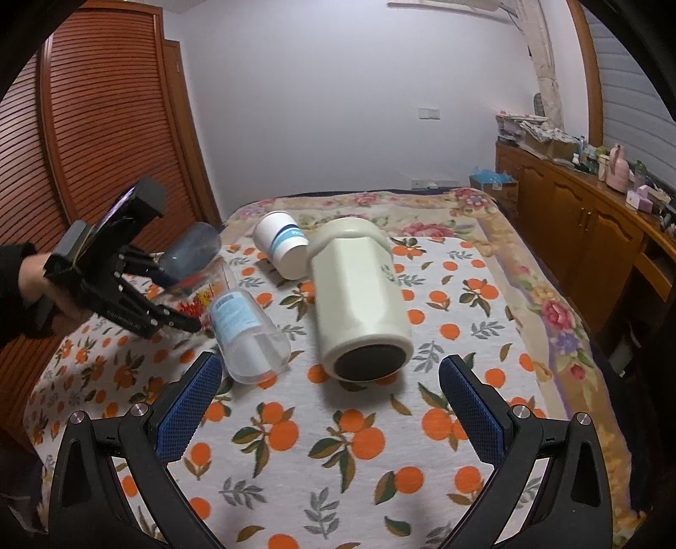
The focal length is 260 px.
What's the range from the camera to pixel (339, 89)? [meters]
1.589 m.
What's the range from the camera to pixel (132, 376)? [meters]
0.228 m.
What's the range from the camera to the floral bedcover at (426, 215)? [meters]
1.072 m.
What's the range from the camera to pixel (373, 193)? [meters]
1.373 m.
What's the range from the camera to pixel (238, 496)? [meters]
0.135 m.
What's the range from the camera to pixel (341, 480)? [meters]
0.143 m.
